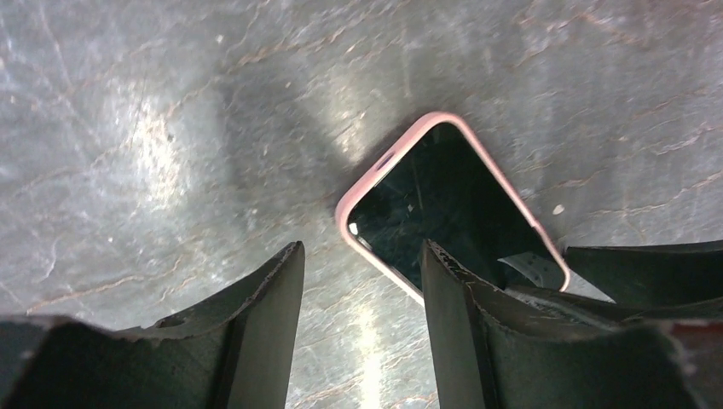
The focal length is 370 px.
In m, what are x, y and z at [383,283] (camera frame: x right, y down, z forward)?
(0.009, 0.042, 0.200)

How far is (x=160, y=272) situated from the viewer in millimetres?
161

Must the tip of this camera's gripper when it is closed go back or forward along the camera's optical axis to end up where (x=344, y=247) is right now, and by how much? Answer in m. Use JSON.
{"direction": "forward", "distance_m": 0.035}

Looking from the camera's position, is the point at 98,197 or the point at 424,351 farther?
the point at 424,351

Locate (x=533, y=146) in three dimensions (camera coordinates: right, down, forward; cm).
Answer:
(8.9, -3.1, 19.7)

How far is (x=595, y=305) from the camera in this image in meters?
0.157

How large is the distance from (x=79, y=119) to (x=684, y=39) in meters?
0.293

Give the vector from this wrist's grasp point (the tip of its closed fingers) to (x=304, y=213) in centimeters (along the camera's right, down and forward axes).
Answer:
(-2.7, -1.5, 2.2)

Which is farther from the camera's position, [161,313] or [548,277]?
[548,277]

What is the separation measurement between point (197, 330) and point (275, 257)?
0.200ft

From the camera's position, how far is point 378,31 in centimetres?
15.2

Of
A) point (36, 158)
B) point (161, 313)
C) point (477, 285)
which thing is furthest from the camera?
point (161, 313)

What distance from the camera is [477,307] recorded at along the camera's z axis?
0.083 meters

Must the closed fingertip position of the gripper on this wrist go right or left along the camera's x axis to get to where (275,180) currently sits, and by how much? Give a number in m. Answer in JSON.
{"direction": "left", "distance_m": 0.038}

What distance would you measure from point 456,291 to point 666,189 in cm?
23.1

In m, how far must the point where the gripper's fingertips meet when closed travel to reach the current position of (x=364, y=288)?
0.054

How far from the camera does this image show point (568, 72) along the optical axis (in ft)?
0.612

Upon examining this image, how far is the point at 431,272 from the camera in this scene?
0.429 feet

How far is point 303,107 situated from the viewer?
0.154 m

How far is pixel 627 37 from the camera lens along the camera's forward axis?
7.47 inches

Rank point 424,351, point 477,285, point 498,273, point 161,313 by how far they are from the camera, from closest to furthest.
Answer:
point 477,285 < point 161,313 < point 498,273 < point 424,351

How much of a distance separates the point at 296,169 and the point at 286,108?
0.086ft

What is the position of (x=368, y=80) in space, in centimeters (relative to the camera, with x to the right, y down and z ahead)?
(0.1, -5.4, 15.8)

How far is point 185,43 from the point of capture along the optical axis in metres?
0.133

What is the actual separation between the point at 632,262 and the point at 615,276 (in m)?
0.015

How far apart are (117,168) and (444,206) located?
0.143m

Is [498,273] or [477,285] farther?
[498,273]
